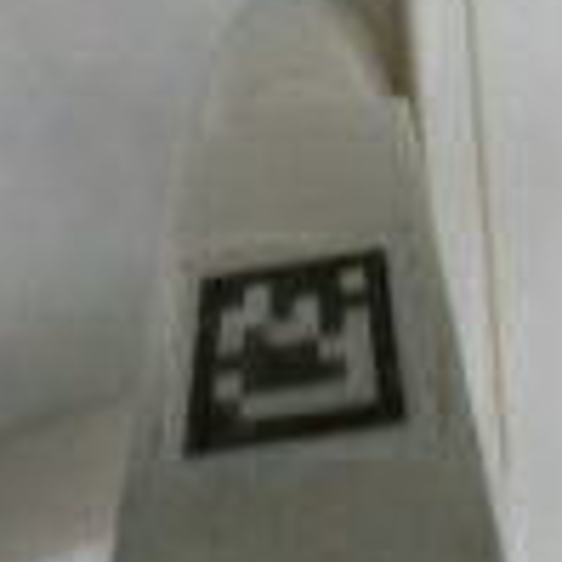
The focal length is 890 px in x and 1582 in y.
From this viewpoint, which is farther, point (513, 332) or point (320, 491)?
point (513, 332)

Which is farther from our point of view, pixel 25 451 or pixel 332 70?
pixel 25 451

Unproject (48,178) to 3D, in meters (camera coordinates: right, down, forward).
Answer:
(-0.040, -0.010, 0.152)

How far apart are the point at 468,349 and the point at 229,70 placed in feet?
0.141

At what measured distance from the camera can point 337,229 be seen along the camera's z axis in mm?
101

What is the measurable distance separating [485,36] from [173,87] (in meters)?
0.053

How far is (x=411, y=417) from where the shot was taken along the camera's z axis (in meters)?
0.075

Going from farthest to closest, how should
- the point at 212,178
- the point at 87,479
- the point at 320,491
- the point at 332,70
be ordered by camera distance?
1. the point at 87,479
2. the point at 332,70
3. the point at 212,178
4. the point at 320,491

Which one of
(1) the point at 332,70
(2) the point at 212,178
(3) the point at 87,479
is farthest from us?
(3) the point at 87,479

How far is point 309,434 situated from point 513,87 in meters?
0.059

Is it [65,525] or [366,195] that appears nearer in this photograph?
[366,195]

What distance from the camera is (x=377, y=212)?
10.3 cm

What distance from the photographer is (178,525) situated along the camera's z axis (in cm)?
7.0

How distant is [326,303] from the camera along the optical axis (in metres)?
0.093

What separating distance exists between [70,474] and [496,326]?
7.2 centimetres

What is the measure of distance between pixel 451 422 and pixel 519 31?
5.6 centimetres

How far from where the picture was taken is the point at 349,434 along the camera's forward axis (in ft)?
0.244

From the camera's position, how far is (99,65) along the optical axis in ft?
0.482

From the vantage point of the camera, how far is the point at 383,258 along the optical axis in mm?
97

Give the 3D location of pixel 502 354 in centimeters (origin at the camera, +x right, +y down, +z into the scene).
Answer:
(3.2, 0.6, 13.2)

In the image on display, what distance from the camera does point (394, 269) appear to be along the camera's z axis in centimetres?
9.6

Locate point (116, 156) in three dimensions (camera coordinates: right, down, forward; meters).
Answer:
(-0.028, -0.012, 0.151)

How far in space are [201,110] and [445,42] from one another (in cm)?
4.5
